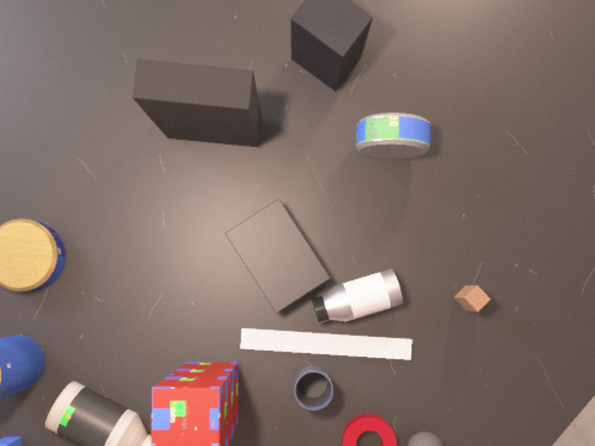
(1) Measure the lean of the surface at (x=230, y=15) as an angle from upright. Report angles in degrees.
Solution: 90°
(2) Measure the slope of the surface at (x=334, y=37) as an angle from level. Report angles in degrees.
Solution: 0°
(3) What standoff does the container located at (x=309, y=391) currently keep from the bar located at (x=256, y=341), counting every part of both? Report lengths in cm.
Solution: 1.5cm
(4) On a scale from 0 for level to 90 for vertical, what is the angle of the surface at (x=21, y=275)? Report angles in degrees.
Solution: 0°
